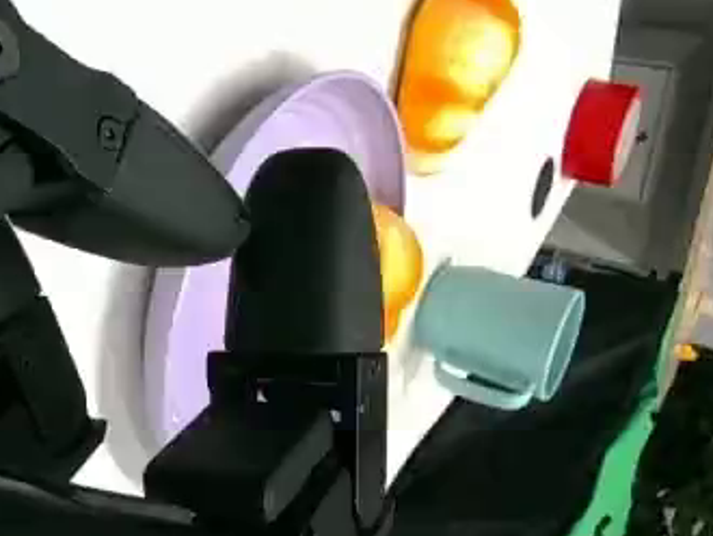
For my depth test, please say which of the spot at <482, 72> and the spot at <662, 158> is the farther object.
Answer:
the spot at <662, 158>
Please tell me whether the spot at <670, 225> or the spot at <564, 39> is farther from the camera.
Answer:
the spot at <670, 225>
Now find how far the spot at <651, 87> is from the spot at <482, 72>. In cm, please. Write numbers in words.
Answer:
one hundred eighty-five centimetres
Would you say the spot at <413, 344> or the spot at <93, 37> is farther from the camera?
Answer:
the spot at <413, 344>
Is the separation between the spot at <651, 87> and the camera under 400 centimetres? Return a boolean.
Answer:
true
How far are the spot at <93, 37> and the spot at <413, 344> from each other? In cm, please. Write numbers in words.
Answer:
forty centimetres
